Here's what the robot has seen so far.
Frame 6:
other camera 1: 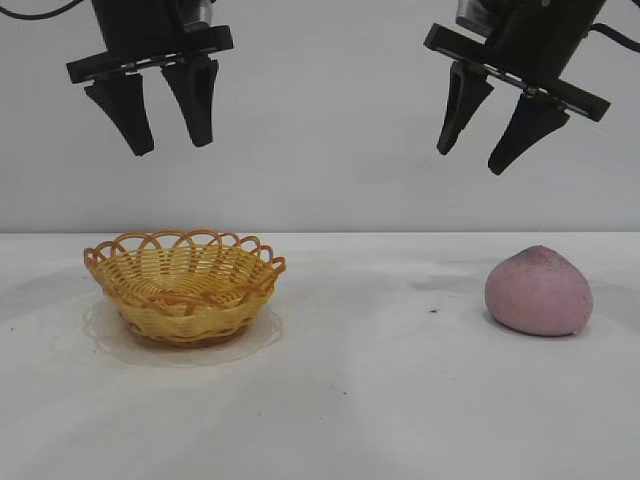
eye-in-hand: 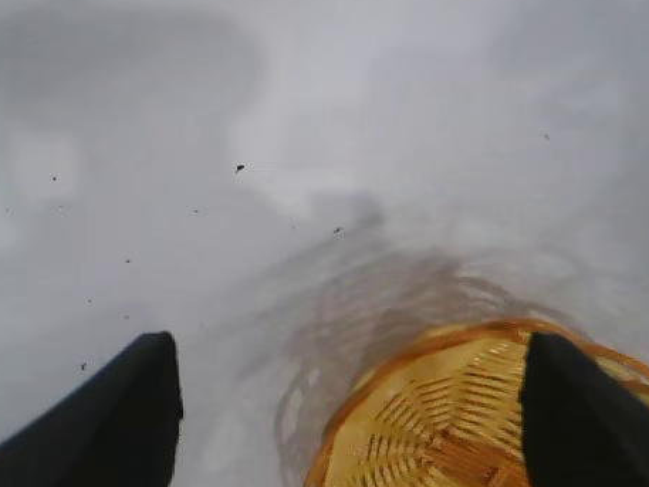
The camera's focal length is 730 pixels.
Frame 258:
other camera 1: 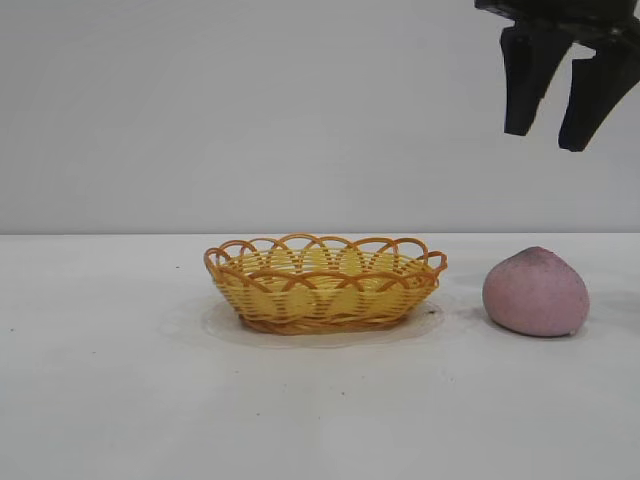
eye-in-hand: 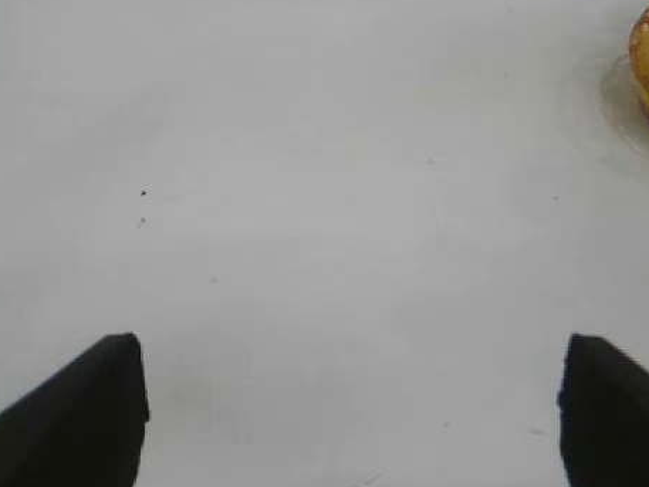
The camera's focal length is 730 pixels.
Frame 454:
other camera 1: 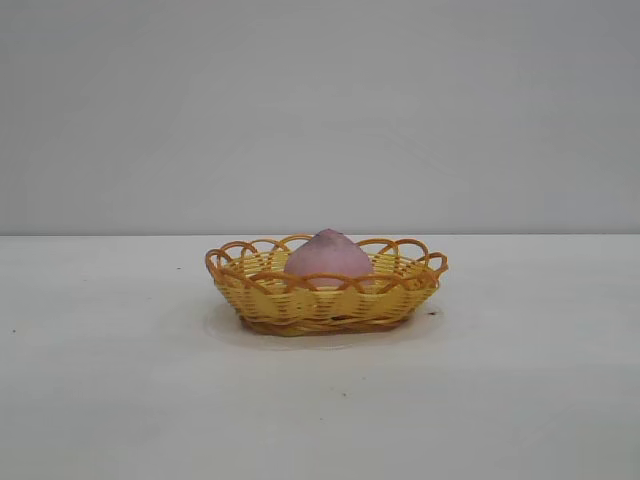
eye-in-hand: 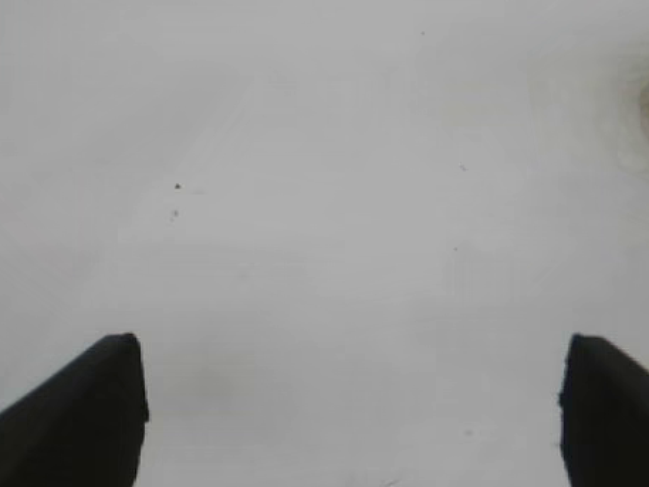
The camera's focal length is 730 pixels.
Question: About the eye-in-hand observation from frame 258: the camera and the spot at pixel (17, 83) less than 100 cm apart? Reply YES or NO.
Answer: YES.

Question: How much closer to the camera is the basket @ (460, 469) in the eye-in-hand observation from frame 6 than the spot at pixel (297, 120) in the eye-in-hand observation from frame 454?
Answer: 22.3 cm.

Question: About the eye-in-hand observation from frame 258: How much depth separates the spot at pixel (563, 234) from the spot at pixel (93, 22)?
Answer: Approx. 10.3 cm.

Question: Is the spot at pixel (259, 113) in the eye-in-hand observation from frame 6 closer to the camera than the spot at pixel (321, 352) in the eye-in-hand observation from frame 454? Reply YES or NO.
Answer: YES.

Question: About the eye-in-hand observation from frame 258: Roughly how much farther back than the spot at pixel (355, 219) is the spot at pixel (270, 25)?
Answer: Approx. 9.2 cm.

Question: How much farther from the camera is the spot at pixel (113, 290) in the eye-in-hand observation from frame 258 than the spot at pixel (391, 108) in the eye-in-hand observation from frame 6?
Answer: 14.1 cm.

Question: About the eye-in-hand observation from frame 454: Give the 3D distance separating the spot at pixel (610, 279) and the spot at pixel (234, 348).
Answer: Approx. 20.7 cm.

